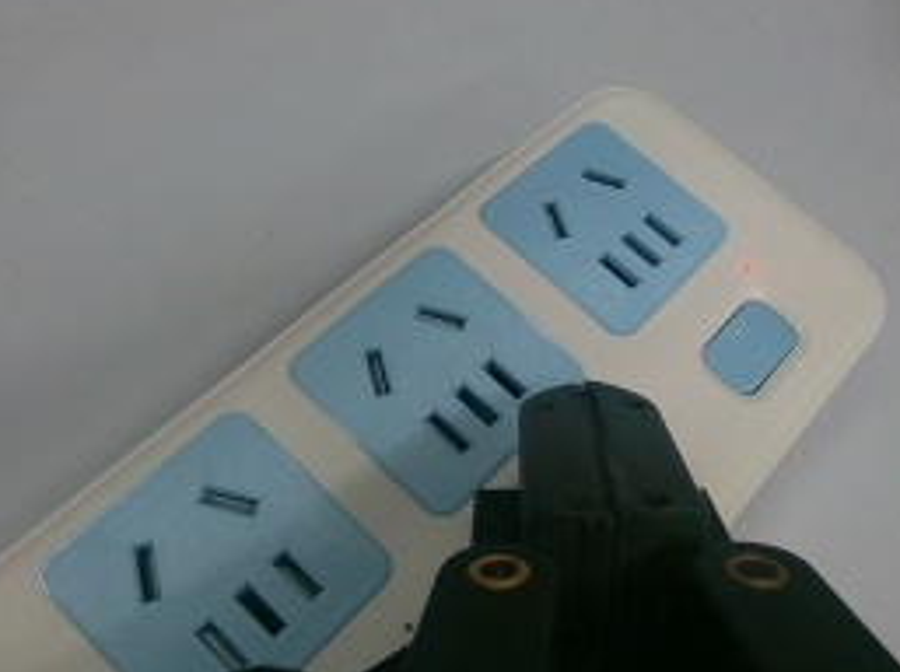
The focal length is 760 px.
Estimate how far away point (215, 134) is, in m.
0.16
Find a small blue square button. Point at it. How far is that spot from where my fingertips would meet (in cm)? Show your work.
Where the fingertips would meet: pixel (576, 449), depth: about 11.4 cm
Small blue square button: pixel (751, 348), depth: about 12.9 cm
Ahead = object depth - fingertip depth = 12.9 - 11.4 = 1.5 cm
Right of the fingertips: about 3.1 cm
Down from the fingertips: about -1.6 cm
Distance = sqrt(ahead^2 + right^2 + down^2) = sqrt(1.5^2 + 3.1^2 + (-1.6)^2) = 3.8 cm
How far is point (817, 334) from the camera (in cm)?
13.2
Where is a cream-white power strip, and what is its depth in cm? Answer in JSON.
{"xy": [348, 418], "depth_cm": 11.2}
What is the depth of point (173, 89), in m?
0.17
